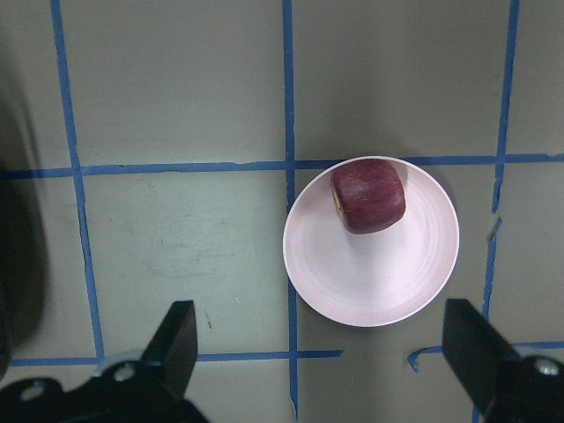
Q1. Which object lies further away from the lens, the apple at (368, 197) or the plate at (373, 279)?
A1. the plate

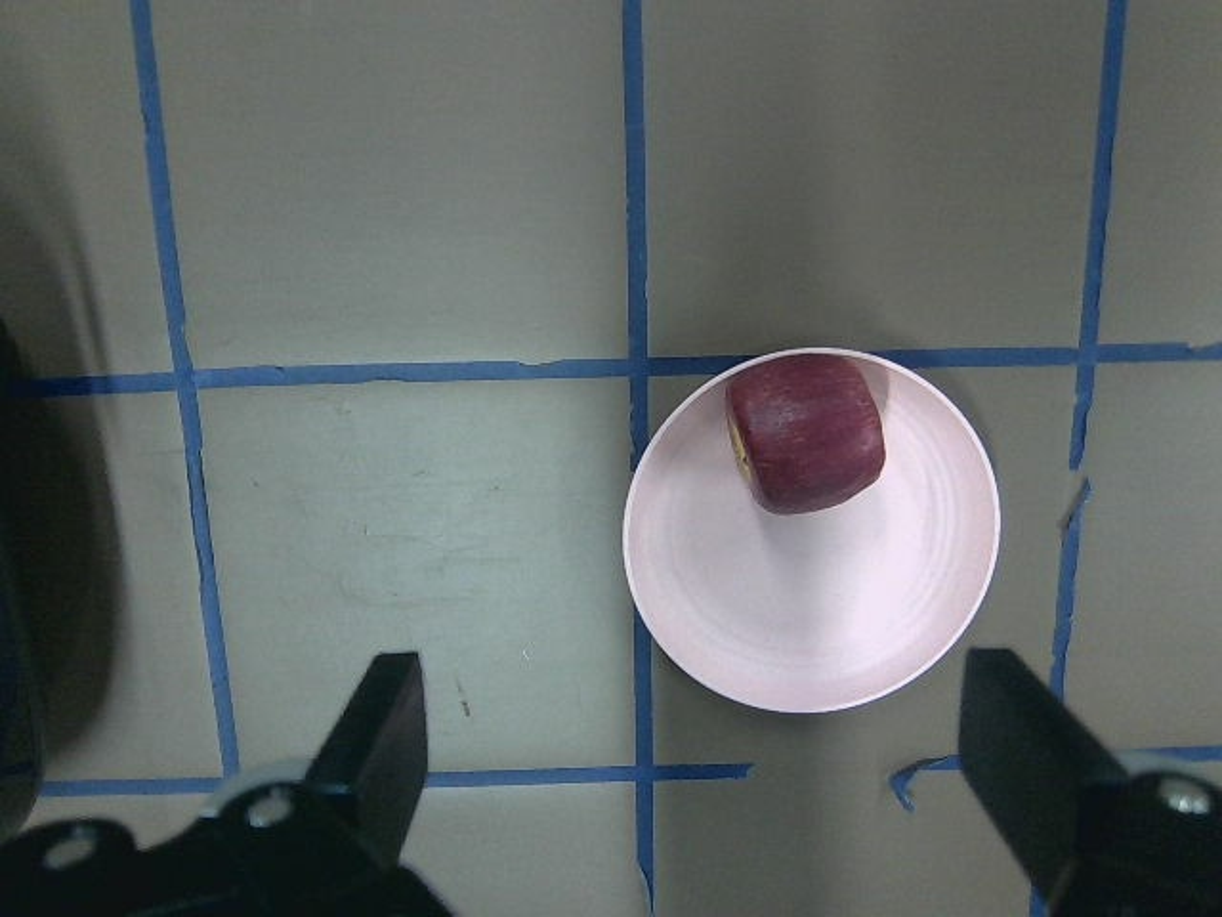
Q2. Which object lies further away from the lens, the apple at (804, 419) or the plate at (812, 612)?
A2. the plate

